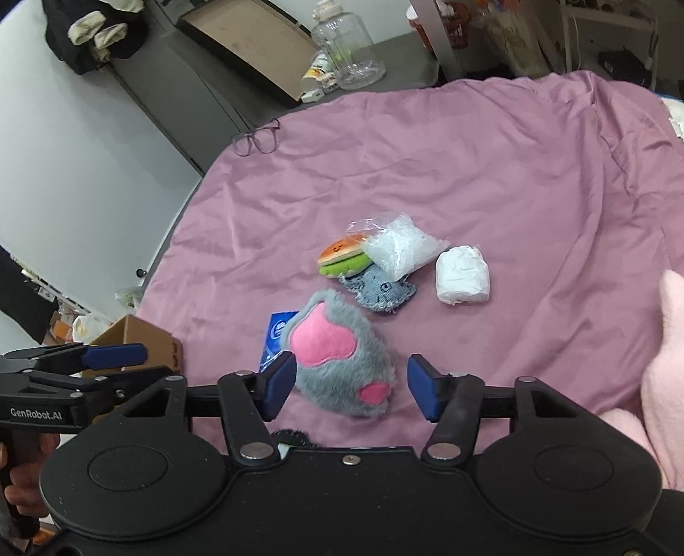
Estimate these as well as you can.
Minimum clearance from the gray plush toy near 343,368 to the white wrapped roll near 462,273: 5.7 cm
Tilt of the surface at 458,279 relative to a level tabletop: 6 deg
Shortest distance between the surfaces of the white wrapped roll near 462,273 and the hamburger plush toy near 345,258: 6.7 cm
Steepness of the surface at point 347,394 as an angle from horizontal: 59 deg
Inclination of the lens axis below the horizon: 51 deg
